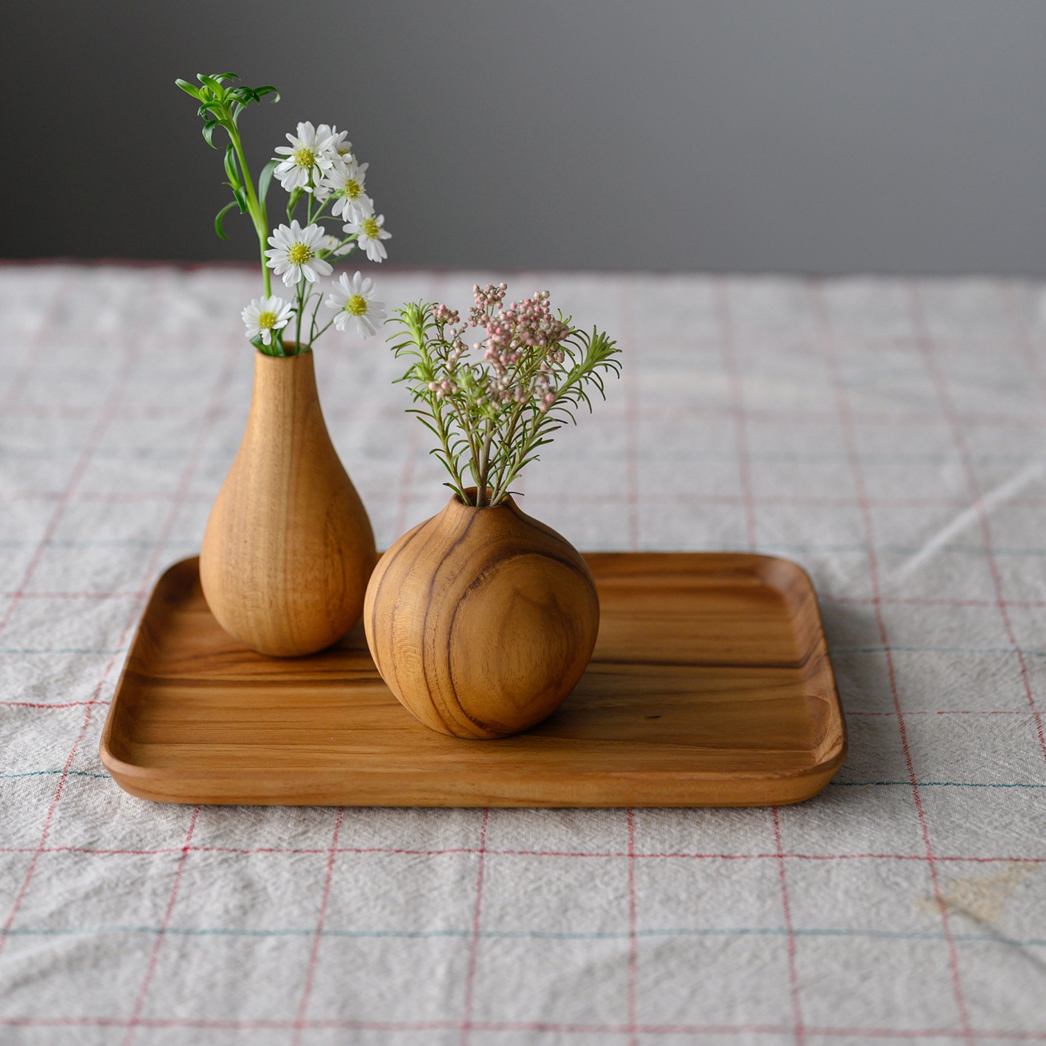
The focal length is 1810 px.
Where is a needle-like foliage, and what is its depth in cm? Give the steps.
Location: (497, 384)
Edges: (428, 428), (595, 330)
Span in pixels = √((595 − 428)² + (428 − 330)²) = 194 px
Physical span ≈ 6.1 cm
Distance from the camera = focal length × physical span ÷ span in pixels = 1810 × 6.1 ÷ 194 = 56.9 cm
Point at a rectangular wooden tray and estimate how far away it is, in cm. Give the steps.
Location: (614, 741)
Edges: (107, 730), (834, 688)
Span in pixels = √((834 − 107)² + (730 − 688)²) = 728 px
Physical span ≈ 25.1 cm
Distance from the camera = focal length × physical span ÷ span in pixels = 1810 × 25.1 ÷ 728 = 62.4 cm
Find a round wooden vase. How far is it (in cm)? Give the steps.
Location: (286, 523)
Edges: (286, 358), (288, 655)
Span in pixels = √((288 − 286)² + (655 − 358)²) = 297 px
Physical span ≈ 10.4 cm
Distance from the camera = focal length × physical span ÷ span in pixels = 1810 × 10.4 ÷ 297 = 63.4 cm
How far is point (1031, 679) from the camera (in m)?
0.67
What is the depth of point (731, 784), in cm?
58.8
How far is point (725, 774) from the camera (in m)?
0.59
